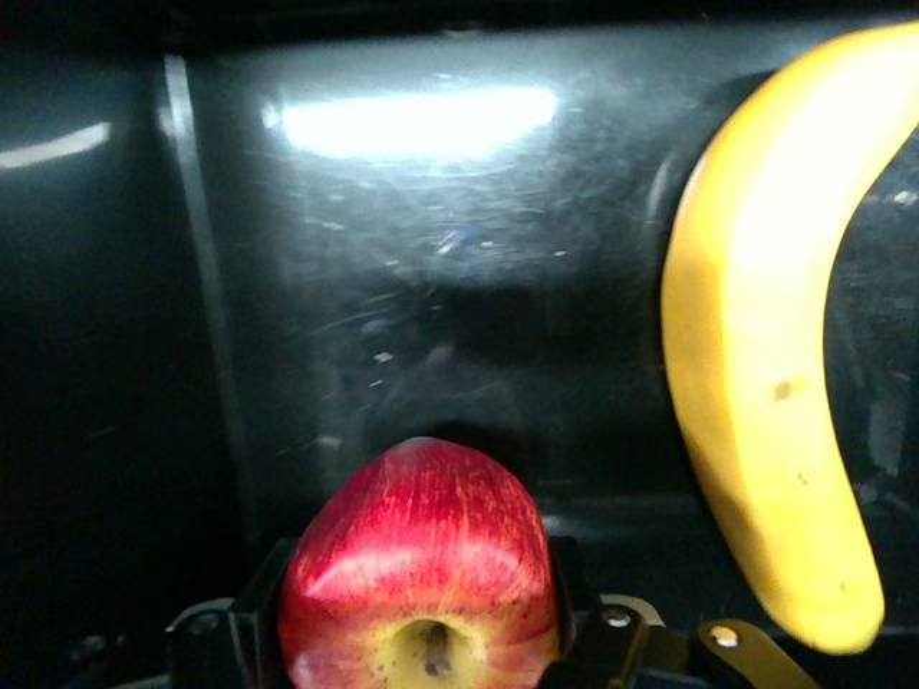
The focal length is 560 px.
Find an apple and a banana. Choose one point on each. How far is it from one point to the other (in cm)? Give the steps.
Apple: pixel (417, 587), depth ~ 12.1 cm
Banana: pixel (777, 187), depth ~ 13.5 cm
Gap in the image plane ~ 12.7 cm
Depth gap = 13.5 - 12.1 = 1.4 cm
Distance = sqrt(gap in the image plane**2 + depth gap**2) = sqrt(12.7**2 + 1.4**2) = 12.8 cm
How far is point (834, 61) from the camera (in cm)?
13.4
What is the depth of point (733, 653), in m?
0.098
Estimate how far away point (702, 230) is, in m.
0.147
